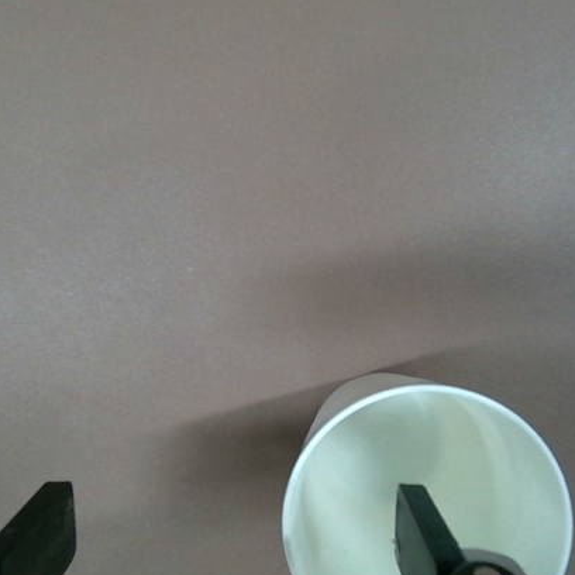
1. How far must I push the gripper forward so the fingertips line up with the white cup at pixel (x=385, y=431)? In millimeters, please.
61
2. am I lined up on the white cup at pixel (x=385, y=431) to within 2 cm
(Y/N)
N
